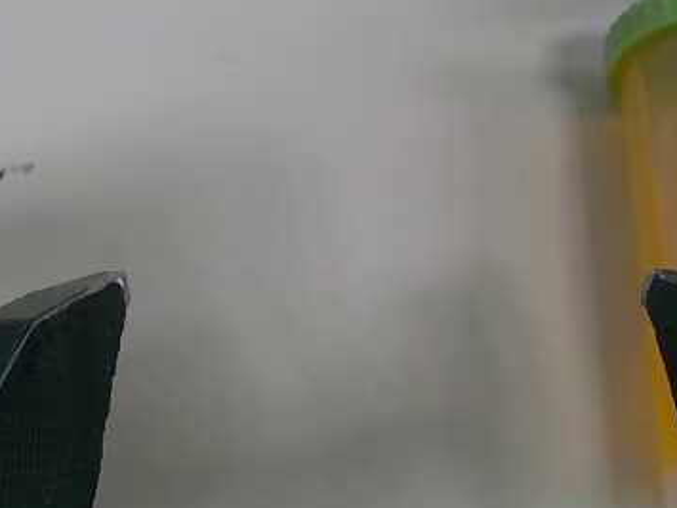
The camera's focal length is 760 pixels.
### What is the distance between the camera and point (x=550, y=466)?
13.8 centimetres, roughly.

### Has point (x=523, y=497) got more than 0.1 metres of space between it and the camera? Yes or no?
Yes

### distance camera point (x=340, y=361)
Around 14.9 centimetres.

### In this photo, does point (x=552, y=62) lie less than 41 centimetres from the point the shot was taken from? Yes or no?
Yes

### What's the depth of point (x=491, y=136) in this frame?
About 17.8 centimetres.

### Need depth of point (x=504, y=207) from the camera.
16.7 centimetres.

